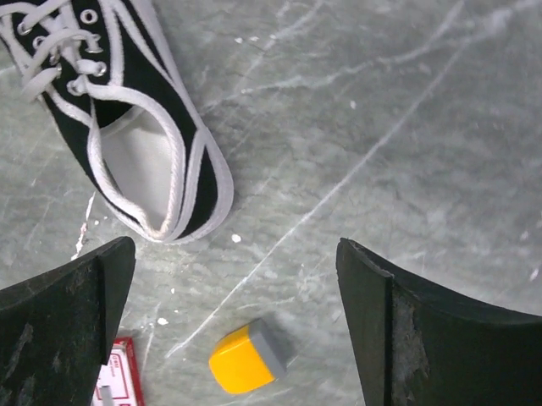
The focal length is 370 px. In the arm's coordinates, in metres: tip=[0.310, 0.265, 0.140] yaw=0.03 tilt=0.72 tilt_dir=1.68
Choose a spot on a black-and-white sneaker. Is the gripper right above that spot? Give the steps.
Black-and-white sneaker: at (88, 48)
Where the gripper would land: (254, 200)
Offset right in the image ≈ -0.090 m
Offset up in the image ≈ 0.096 m
Image right, in the arm's axes = (cos(yaw), sin(yaw)) = (cos(0.03), sin(0.03)) = (1.000, 0.030)
Image up, in the arm's axes = (-sin(yaw), cos(yaw)) = (-0.030, 1.000)
Move = offset right * image right + offset up * image up = -0.090 * (1.000, 0.030) + 0.096 * (-0.030, 1.000) = (-0.093, 0.093) m
New position = tip + move = (0.310, 0.265) + (-0.093, 0.093) = (0.217, 0.358) m
Distance to move = sqrt((-0.093)^2 + 0.093^2) = 0.132 m
Lined up (within 0.02 m)? 0.132 >= 0.02, so no
